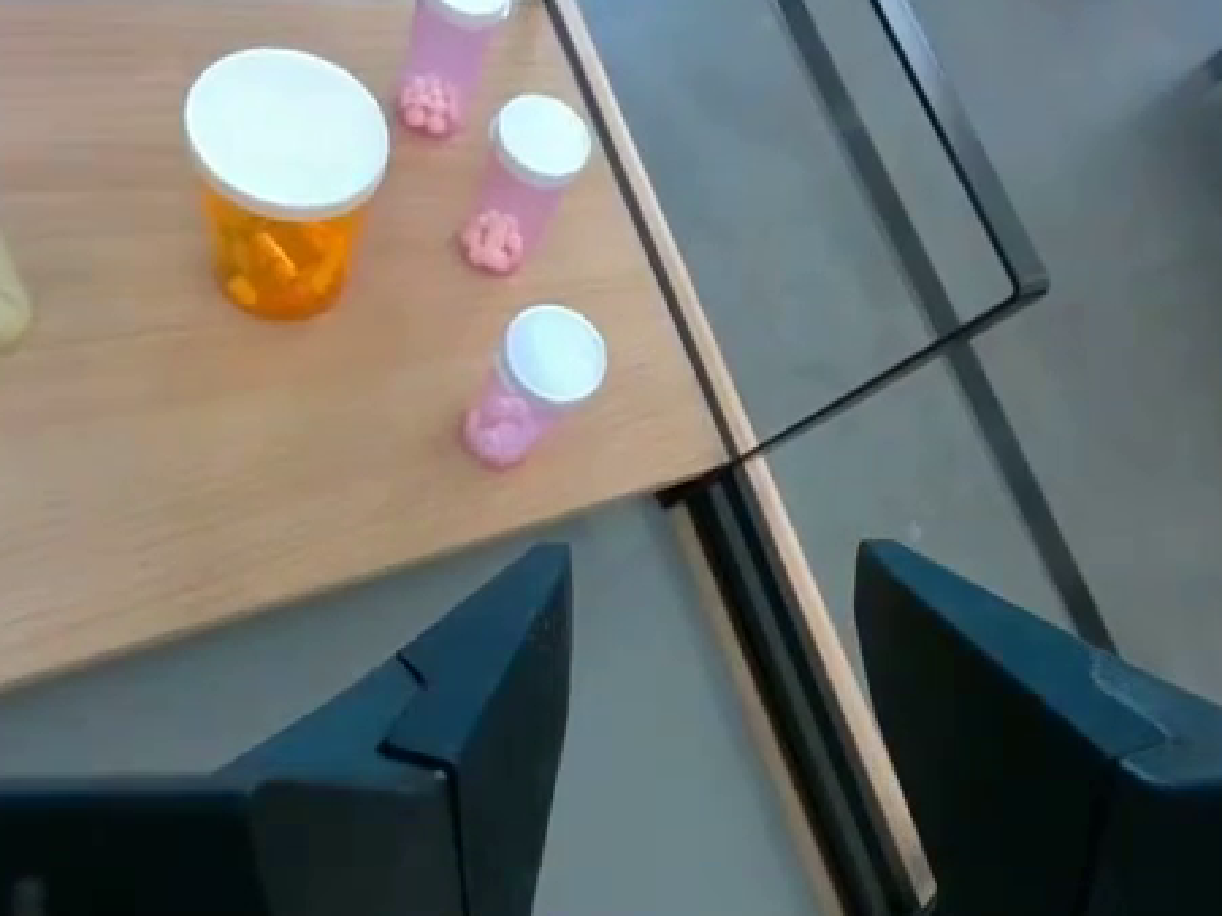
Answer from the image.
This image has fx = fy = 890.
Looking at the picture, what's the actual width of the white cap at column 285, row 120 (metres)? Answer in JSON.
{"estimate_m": 0.044}
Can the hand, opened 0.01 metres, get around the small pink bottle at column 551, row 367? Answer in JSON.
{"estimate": false}
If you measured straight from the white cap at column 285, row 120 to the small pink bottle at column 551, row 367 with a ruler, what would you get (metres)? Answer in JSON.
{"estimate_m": 0.084}
